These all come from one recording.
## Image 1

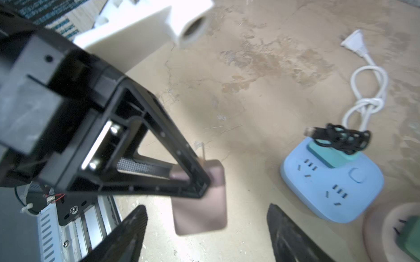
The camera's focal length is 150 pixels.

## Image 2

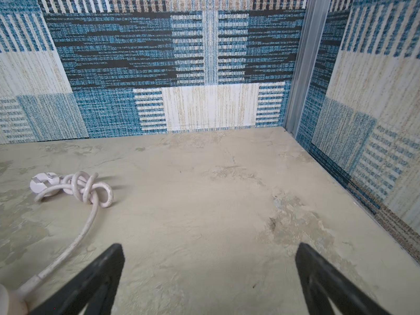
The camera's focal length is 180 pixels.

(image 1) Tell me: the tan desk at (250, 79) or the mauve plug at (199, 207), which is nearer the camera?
The mauve plug

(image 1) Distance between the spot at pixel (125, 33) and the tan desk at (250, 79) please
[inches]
Roughly 11.0 inches

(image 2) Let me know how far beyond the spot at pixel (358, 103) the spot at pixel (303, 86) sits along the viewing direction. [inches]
Roughly 5.4 inches

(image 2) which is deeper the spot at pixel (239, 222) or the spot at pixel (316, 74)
The spot at pixel (316, 74)

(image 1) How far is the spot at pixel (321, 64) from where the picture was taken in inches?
Roughly 12.1 inches

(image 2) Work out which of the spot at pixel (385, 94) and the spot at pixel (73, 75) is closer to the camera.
The spot at pixel (385, 94)

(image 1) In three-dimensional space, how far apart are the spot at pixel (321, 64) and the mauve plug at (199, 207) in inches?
Roughly 13.9 inches

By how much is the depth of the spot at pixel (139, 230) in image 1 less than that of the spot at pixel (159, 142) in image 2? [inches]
13.6 inches

